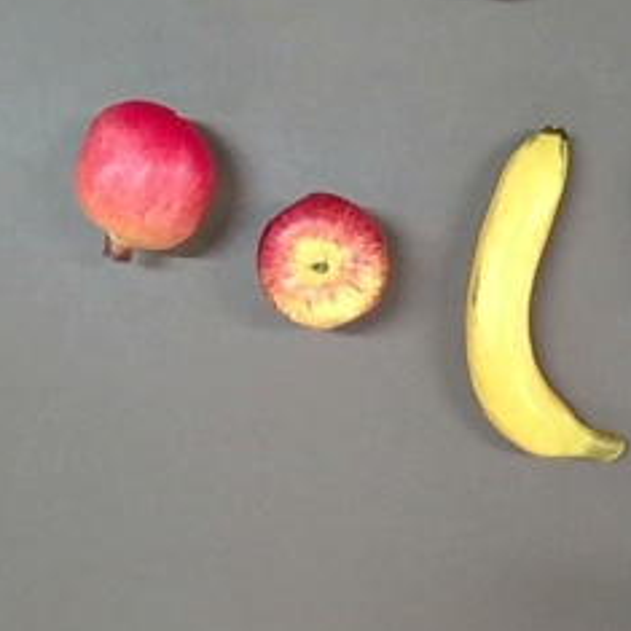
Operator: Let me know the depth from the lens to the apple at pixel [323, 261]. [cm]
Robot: 55.8 cm
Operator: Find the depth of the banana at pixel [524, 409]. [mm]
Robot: 593 mm
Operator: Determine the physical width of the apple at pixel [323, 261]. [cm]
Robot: 7.0 cm
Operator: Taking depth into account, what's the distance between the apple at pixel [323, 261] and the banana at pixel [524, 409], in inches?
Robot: 5.5 in
